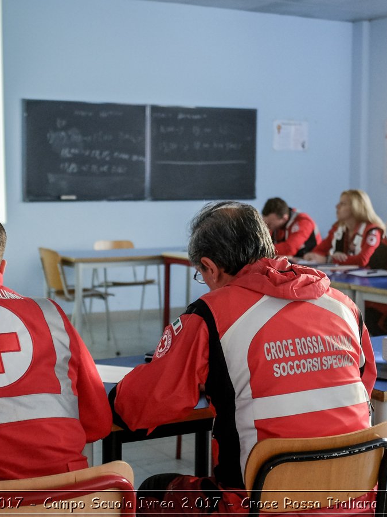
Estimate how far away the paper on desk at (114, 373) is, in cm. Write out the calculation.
Edge pixels: (95, 365), (133, 369)
Real size: about 10.4 cm
Size in pixels = sqrt((133 - 95)^2 + (369 - 365)^2) = 38 px
Focal length: about 730 px
Distance from the camera = focal length * real size / size in pixels = 730 * 10.4 / 38 = 199.8 cm
